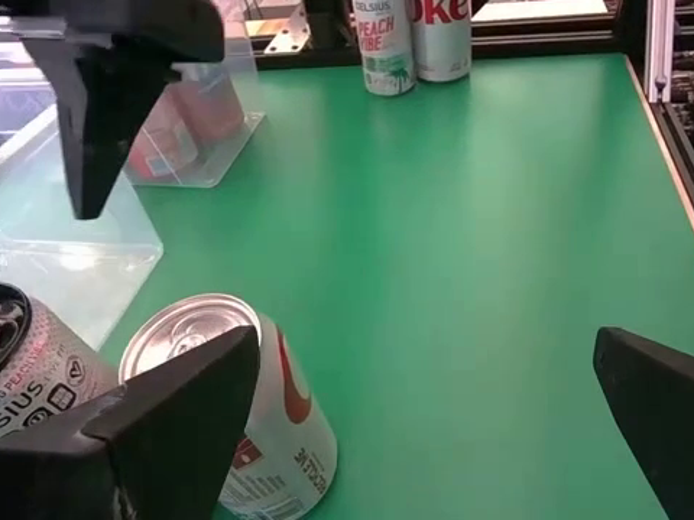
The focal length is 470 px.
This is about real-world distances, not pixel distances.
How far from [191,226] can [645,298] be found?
37.3 centimetres

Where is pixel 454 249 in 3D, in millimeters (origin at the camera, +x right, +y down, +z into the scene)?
(86, -8, 365)

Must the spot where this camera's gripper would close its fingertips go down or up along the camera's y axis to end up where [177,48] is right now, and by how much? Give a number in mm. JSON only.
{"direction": "up", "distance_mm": 109}

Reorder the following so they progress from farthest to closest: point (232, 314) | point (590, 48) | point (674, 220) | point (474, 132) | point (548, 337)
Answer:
point (590, 48) → point (474, 132) → point (674, 220) → point (548, 337) → point (232, 314)

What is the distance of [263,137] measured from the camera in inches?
20.58

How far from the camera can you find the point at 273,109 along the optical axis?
564mm

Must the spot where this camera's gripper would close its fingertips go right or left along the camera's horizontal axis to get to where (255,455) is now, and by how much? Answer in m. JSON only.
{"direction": "left", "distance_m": 0.056}

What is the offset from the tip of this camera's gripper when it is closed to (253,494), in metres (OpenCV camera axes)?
(-0.061, 0.086, 0.105)

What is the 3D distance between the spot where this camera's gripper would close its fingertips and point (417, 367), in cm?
20.0

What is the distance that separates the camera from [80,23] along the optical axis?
18.8cm

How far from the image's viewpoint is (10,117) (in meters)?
0.350

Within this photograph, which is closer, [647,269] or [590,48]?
[647,269]

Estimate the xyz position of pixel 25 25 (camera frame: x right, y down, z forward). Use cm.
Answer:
(-13.2, -9.7, 20.4)

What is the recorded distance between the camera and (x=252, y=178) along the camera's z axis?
1.553ft

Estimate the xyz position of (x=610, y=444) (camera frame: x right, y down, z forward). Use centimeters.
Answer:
(14.7, 10.3, 24.6)

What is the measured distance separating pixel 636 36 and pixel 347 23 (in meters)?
0.345

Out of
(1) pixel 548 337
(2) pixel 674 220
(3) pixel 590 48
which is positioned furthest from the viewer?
(3) pixel 590 48

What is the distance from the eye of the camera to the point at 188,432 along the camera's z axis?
0.078m

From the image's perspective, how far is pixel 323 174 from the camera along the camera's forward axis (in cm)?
45.9

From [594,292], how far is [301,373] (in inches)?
8.75

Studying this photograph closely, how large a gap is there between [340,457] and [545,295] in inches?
6.96

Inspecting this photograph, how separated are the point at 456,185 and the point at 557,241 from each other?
10.6 centimetres

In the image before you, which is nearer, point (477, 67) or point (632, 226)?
point (632, 226)

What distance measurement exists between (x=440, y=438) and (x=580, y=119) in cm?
35.9

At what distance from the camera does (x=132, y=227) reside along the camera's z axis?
1.242ft

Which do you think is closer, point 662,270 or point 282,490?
point 282,490

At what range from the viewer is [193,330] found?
0.626ft
